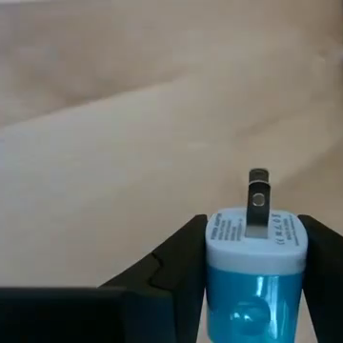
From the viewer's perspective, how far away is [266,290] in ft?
0.245

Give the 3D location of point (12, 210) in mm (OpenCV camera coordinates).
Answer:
(-69, 17, 148)

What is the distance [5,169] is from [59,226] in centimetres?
3.5

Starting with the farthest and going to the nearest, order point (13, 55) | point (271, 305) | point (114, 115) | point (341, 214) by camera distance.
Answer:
point (341, 214), point (114, 115), point (13, 55), point (271, 305)

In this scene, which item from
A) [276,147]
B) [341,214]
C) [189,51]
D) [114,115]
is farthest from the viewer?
[341,214]

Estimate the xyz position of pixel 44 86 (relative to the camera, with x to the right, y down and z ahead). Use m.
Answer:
(-0.058, -0.039, 0.155)

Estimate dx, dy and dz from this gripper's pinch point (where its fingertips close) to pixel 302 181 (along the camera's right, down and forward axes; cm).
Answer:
(8.4, -1.2, 14.3)

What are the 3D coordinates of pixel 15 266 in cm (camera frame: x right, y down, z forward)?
(-6.8, 4.2, 14.8)

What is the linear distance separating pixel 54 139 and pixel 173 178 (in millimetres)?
67

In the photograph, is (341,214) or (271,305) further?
(341,214)

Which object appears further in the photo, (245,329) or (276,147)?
(276,147)

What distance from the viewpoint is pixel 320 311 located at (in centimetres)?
7.5

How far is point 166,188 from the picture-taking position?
185 millimetres

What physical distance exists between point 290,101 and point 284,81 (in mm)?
17

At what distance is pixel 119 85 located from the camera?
172 millimetres

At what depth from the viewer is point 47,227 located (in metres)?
0.154

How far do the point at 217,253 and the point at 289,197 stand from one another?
0.182 metres

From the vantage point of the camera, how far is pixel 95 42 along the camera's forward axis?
0.166 m

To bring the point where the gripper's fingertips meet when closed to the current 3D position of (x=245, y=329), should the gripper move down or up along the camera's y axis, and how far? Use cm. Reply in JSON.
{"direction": "down", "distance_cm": 2.1}

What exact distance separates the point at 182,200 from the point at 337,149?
179 mm

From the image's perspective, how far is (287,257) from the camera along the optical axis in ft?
0.243

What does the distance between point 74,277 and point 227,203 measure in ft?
0.336

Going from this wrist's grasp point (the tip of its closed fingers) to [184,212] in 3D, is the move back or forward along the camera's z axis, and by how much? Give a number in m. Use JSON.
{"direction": "forward", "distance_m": 0.085}

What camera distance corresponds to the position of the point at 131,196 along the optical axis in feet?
0.574

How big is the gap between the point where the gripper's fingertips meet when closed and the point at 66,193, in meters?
0.094

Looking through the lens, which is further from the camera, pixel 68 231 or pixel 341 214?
pixel 341 214

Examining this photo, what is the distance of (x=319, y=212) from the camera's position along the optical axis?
0.261 meters
